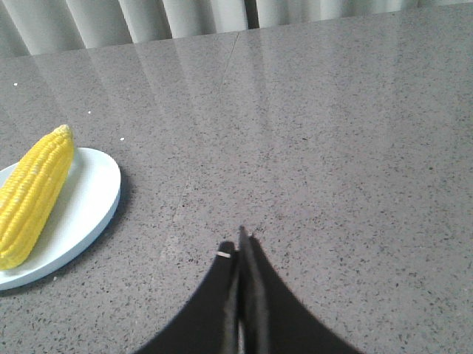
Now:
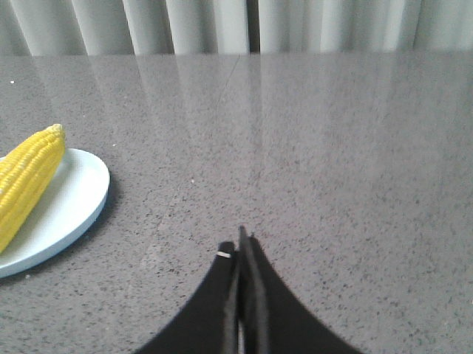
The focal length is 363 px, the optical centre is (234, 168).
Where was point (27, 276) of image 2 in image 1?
[55, 278]
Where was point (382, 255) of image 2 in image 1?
[398, 227]
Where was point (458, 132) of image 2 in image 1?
[469, 90]
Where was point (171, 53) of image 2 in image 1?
[169, 38]
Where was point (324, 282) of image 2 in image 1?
[340, 259]
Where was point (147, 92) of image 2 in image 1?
[149, 81]
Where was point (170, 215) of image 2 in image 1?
[183, 205]
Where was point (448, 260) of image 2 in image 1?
[466, 226]
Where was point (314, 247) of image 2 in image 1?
[328, 224]
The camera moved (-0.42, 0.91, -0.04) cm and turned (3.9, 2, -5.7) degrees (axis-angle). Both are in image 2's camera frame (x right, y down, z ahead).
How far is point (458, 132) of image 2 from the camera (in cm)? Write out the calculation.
Match in image 1: (469, 90)
Lens distortion: small
With the camera's turn undone = (469, 90) rotated by (-3.9, -2, 5.7) degrees = (454, 139)
Parallax in y = 139 - 132 = 7 px, too small to triangulate
Estimated depth: about 43.6 cm
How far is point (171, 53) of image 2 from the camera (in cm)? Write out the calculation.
Match in image 1: (169, 38)
Lens distortion: small
With the camera's turn undone = (169, 38) rotated by (-3.9, -2, 5.7) degrees = (169, 58)
Parallax in y = 58 - 53 = 5 px, too small to triangulate
Estimated depth: about 77.6 cm
